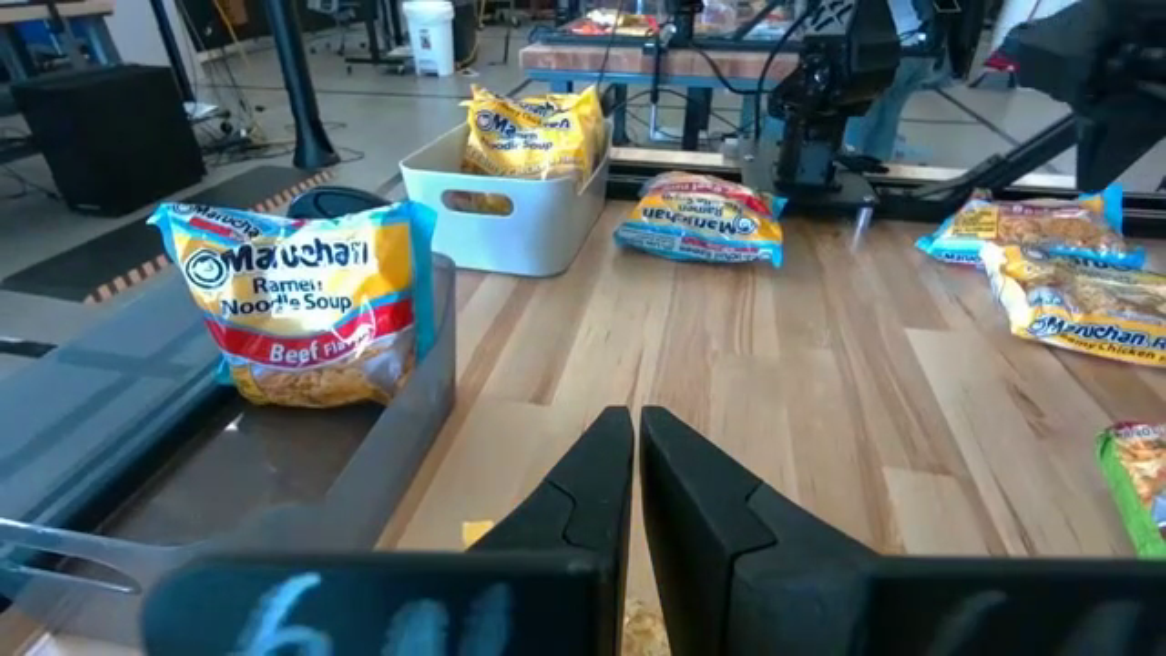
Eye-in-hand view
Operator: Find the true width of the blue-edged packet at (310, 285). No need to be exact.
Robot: 11 cm
